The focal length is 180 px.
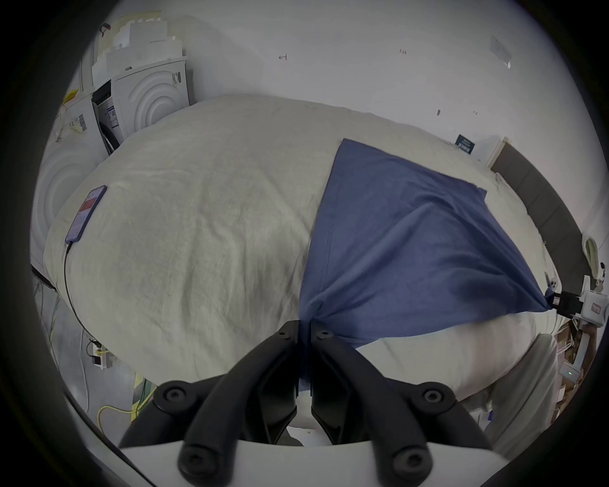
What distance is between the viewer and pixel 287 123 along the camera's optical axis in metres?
0.464

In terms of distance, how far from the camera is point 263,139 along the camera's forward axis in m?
0.376

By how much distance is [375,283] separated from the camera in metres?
0.200

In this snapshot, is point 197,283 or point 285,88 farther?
point 285,88

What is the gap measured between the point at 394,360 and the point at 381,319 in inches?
1.99

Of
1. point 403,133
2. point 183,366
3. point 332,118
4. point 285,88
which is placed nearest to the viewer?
point 183,366

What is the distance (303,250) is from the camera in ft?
0.712

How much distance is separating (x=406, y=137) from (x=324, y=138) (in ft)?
1.507

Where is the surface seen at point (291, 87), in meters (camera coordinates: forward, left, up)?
(0.796, 0.083, 0.925)

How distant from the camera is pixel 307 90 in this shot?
31.61 inches

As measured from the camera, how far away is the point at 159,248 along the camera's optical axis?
7.48 inches

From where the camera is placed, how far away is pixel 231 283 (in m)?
0.182

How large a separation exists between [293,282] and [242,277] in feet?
0.186

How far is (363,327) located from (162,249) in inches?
10.38

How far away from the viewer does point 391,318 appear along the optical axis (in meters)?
0.177

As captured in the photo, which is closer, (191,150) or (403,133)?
(191,150)

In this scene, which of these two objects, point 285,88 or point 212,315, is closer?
point 212,315

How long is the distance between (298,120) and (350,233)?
1.549ft

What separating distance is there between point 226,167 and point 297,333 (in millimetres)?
318

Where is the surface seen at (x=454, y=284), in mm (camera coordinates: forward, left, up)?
(203, -223, -61)

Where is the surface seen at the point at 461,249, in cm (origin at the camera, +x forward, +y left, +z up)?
(24.3, -28.1, -1.1)

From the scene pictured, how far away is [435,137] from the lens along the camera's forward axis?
0.802 m

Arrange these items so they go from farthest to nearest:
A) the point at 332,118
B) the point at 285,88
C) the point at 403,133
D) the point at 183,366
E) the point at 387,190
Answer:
the point at 285,88, the point at 403,133, the point at 332,118, the point at 387,190, the point at 183,366
